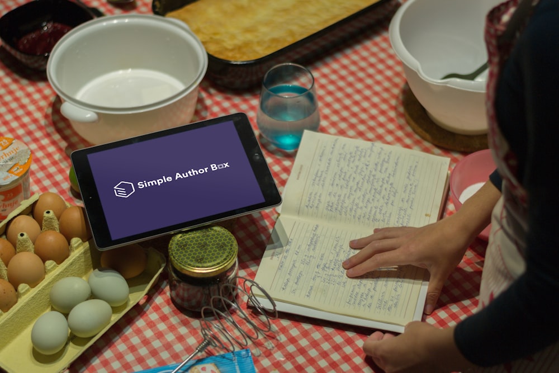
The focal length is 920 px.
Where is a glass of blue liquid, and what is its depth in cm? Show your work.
Pixel: (287, 105)
Opposite edges: (283, 149), (290, 62)
Size in the image = sqrt((290 - 283)**2 + (149 - 62)**2) = 87 px
Actual size ~ 12.2 cm
Depth = focal length * actual size / size in the image = 920 * 12.2 / 87 = 129.0 cm
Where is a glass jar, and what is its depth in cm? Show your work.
Pixel: (203, 268)
Opposite edges: (193, 311), (213, 225)
Size in the image = sqrt((213 - 193)**2 + (311 - 225)**2) = 88 px
Actual size ~ 10.4 cm
Depth = focal length * actual size / size in the image = 920 * 10.4 / 88 = 108.7 cm
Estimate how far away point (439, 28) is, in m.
1.392
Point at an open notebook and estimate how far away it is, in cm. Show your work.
Pixel: (342, 216)
Opposite edges: (315, 317), (385, 146)
Size in the image = sqrt((385 - 315)**2 + (317 - 146)**2) = 185 px
Actual size ~ 24.3 cm
Depth = focal length * actual size / size in the image = 920 * 24.3 / 185 = 120.8 cm
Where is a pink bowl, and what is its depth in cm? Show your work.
Pixel: (470, 179)
Opposite edges: (476, 151), (478, 236)
Size in the image = sqrt((478 - 476)**2 + (236 - 151)**2) = 85 px
Actual size ~ 11.4 cm
Depth = focal length * actual size / size in the image = 920 * 11.4 / 85 = 123.4 cm
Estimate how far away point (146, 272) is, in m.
1.143
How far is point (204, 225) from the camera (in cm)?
110.5
